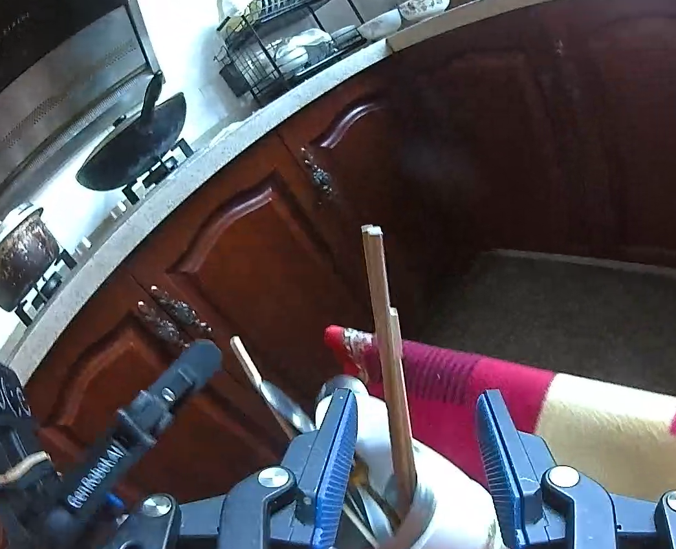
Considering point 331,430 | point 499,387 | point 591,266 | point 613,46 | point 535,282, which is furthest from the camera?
point 535,282

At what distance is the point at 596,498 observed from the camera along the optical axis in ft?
0.191

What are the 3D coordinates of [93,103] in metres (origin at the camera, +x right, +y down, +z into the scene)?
(-0.740, -0.501, 0.939)

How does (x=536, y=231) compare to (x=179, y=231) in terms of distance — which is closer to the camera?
(x=179, y=231)

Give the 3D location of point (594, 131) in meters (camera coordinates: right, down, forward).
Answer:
(0.516, -0.313, 0.669)

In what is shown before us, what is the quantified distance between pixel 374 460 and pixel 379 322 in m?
0.091

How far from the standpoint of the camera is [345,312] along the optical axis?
0.931 meters

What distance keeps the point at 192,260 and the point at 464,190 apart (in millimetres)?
759

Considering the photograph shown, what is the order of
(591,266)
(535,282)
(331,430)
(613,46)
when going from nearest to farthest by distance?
(331,430)
(613,46)
(591,266)
(535,282)

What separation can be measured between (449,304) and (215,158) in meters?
0.773

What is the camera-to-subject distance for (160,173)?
88.1 cm

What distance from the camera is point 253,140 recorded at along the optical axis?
735mm

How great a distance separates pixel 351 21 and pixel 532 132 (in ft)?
2.861

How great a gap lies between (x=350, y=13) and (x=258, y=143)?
33.97 inches

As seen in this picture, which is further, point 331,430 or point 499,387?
point 499,387

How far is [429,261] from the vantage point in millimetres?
1073

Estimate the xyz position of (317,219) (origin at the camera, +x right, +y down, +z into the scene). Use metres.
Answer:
(-0.045, -0.118, 0.861)

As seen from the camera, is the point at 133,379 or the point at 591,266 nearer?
the point at 133,379

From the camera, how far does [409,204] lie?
3.316ft

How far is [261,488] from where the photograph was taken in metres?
0.072

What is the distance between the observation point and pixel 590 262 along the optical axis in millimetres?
926

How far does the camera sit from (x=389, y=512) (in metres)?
0.203

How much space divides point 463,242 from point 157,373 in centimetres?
89.9
